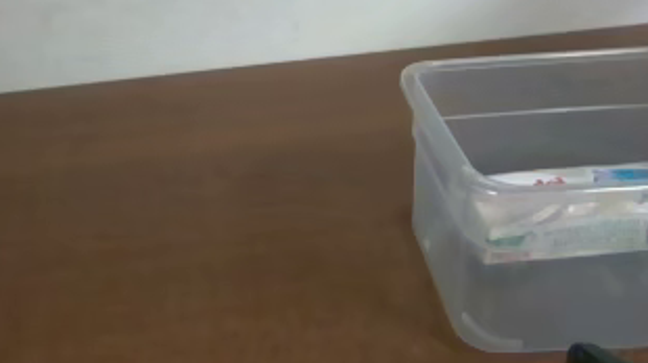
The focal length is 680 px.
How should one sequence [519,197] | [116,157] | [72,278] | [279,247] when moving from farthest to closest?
1. [116,157]
2. [279,247]
3. [72,278]
4. [519,197]

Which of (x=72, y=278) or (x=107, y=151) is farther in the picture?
(x=107, y=151)

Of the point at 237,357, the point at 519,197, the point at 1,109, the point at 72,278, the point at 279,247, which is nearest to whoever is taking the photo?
the point at 519,197

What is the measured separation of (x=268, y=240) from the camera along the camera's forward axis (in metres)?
0.406

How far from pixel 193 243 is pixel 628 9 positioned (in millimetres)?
532

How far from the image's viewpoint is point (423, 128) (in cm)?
34.8

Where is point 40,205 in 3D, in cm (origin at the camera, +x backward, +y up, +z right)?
(-43.3, -1.6, -18.9)

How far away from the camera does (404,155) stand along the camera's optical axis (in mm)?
492

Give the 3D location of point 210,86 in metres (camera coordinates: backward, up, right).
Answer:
(-0.593, 0.085, -0.102)

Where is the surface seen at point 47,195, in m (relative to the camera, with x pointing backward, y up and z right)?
(-0.443, -0.010, -0.189)

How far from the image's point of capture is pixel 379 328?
349 mm

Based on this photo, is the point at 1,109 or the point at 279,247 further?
the point at 1,109

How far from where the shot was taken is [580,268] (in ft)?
1.002

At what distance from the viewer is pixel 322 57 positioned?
2.129 feet

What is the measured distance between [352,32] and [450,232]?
361mm

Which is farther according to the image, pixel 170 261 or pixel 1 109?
pixel 1 109

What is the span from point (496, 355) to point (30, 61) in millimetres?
459

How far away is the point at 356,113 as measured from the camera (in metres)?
0.550

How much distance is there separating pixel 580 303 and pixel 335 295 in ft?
0.387

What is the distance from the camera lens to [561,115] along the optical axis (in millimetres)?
402

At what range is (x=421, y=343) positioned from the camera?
34.2cm

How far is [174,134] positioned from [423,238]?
0.222m

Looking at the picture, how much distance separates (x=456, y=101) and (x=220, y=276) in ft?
0.536
